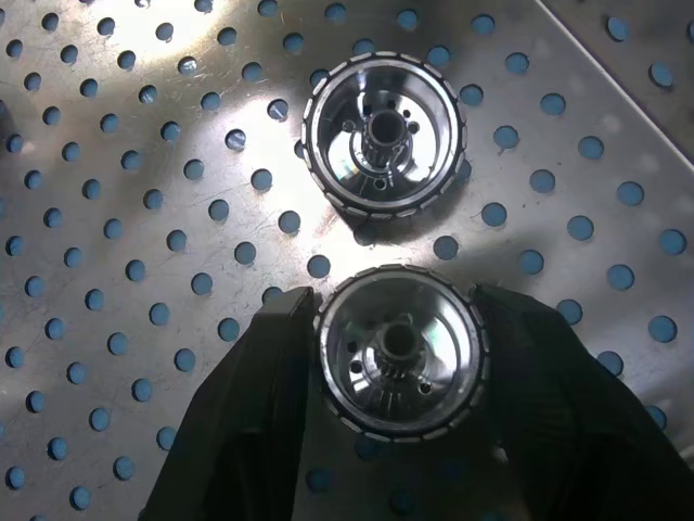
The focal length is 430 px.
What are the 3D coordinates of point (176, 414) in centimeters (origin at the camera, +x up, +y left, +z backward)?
(-3.9, 4.6, -11.3)

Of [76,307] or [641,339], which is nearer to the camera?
[641,339]

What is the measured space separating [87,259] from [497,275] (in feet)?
0.374

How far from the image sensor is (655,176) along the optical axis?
0.102 m

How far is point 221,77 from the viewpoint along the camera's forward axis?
0.406 ft

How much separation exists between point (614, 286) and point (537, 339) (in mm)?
35

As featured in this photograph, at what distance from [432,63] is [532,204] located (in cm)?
4.7

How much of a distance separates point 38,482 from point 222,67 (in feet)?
0.422

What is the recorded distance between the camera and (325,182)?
9.5 cm

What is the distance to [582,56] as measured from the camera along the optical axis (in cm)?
10.8

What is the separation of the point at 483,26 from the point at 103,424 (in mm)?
150

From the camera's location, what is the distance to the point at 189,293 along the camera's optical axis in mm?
117

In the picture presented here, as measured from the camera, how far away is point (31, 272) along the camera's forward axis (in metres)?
0.126

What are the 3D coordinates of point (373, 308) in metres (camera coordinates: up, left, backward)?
(-0.010, -0.006, -0.098)

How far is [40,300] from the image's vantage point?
0.124m

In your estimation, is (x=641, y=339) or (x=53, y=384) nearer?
(x=641, y=339)

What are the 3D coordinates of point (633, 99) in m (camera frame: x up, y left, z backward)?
(0.041, -0.071, -0.105)

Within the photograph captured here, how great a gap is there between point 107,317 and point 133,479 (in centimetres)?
4.4

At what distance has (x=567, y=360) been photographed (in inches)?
2.92

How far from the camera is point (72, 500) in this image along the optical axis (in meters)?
0.115

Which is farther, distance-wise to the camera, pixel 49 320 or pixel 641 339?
pixel 49 320
